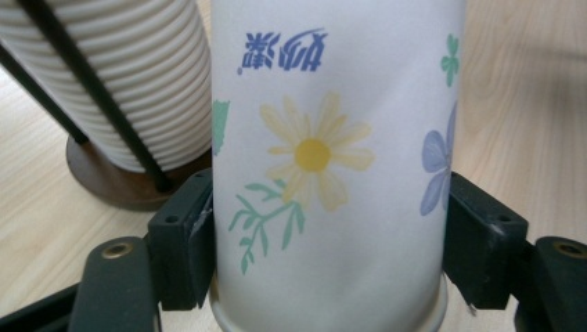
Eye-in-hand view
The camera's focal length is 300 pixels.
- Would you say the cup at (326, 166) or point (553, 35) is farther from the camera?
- point (553, 35)
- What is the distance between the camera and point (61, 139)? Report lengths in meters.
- 0.185 meters
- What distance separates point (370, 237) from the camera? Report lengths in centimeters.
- 5.0 centimeters
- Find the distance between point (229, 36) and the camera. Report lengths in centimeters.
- 5.1 centimeters
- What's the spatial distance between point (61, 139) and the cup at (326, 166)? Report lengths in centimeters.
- 20.3 centimeters
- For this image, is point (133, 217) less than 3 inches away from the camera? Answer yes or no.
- no
